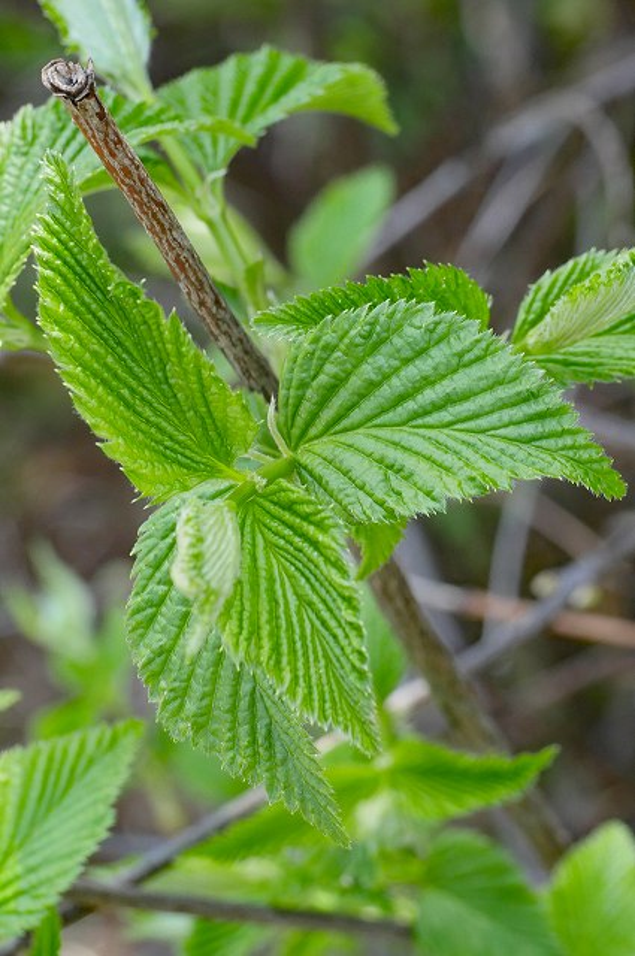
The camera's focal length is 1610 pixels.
How long is the dry stick @ <263, 377> from one end to the other?
Answer: 15.4 cm
How much distance separates the camera from the green leaf @ <218, 683>?
Answer: 25.3 cm
